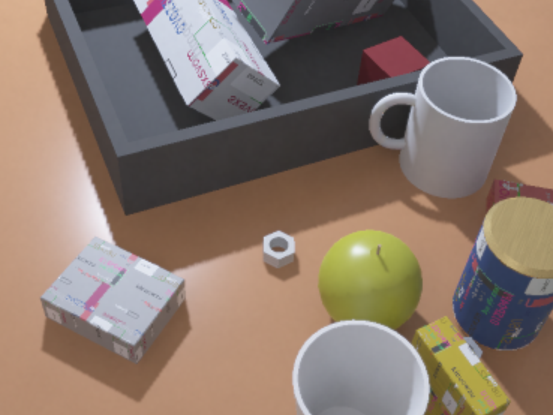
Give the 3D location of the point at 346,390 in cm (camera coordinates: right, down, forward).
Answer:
(5.1, 13.1, 56.7)

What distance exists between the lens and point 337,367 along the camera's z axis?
1.797ft

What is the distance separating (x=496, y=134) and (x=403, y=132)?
116mm

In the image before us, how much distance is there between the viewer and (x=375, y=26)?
34.51 inches

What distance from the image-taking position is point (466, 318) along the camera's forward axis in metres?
0.61

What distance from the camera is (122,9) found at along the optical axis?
0.87 metres

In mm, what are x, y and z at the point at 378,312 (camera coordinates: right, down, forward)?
(75, 77, 576)

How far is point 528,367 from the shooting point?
614 mm

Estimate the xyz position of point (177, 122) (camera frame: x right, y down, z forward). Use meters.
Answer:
(-0.095, -0.083, 0.760)

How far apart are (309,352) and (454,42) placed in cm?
45.2

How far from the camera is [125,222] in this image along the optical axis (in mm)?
683

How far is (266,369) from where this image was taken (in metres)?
0.60

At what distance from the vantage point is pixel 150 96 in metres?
0.78

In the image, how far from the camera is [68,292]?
60.3cm
